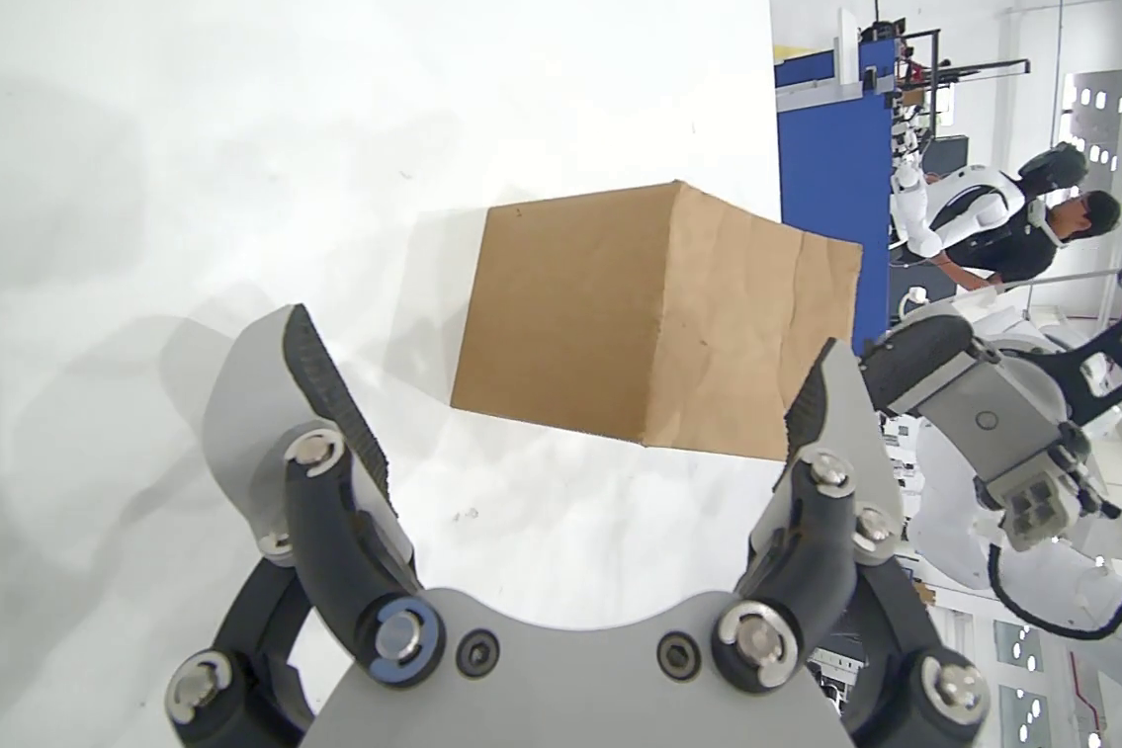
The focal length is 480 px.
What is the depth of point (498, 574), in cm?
20.3
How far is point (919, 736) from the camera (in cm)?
5.5
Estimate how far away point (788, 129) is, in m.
1.034
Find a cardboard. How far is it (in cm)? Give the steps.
Pixel: (652, 314)
Opposite edges: (636, 442), (686, 185)
Span in pixels = sqrt((686 - 636)**2 + (442 - 185)**2) = 262 px
Actual span ~ 7.7 cm
Distance from the camera = focal length * actual span / span in pixels = 480 * 7.7 / 262 = 14.1 cm
